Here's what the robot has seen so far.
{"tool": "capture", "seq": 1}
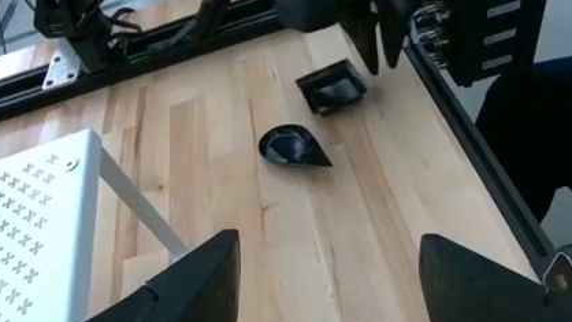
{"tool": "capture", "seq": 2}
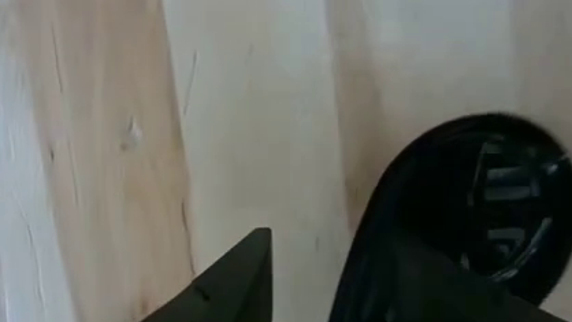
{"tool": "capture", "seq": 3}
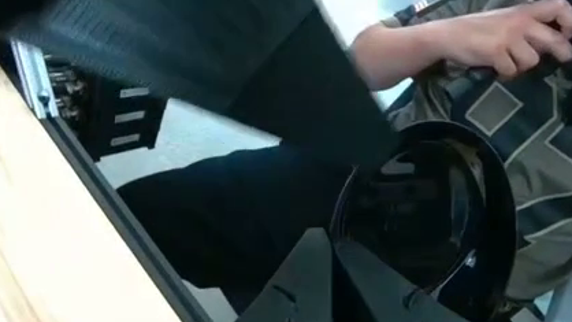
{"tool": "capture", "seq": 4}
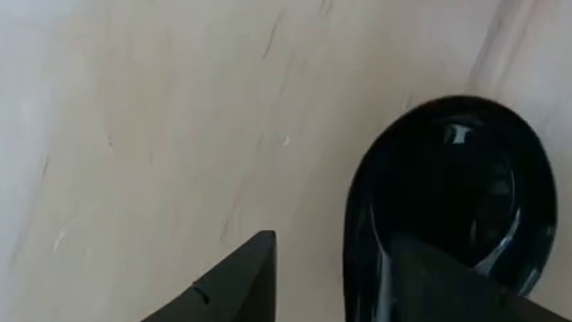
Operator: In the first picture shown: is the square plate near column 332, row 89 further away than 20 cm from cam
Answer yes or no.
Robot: yes
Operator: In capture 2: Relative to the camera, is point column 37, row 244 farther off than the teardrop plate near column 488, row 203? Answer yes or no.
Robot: yes
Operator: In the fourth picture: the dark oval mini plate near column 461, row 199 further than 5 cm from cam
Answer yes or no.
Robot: yes
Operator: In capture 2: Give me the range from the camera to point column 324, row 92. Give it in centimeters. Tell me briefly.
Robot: 11.9 cm from the camera.
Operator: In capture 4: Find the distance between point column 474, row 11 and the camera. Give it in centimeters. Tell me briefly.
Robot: Estimated at 11.0 cm.
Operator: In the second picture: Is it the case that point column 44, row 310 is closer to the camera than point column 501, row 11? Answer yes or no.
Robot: no
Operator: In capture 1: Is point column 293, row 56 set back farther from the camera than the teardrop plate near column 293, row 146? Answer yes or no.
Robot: yes
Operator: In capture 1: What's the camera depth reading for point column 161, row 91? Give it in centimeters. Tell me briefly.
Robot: Depth: 55.5 cm.
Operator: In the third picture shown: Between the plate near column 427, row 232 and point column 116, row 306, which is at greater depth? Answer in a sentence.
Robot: Point column 116, row 306 is farther.
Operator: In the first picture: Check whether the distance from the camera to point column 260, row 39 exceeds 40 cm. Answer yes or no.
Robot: yes
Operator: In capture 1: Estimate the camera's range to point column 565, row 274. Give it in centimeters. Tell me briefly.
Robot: Maybe 25.6 cm.
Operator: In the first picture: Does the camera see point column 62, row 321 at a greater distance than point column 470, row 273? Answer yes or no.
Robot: yes
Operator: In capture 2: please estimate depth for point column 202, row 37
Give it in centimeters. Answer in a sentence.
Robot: It's 12.0 cm away.
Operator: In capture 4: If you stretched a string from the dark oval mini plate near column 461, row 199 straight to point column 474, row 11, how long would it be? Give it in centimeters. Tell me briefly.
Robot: Approximately 4.7 cm.
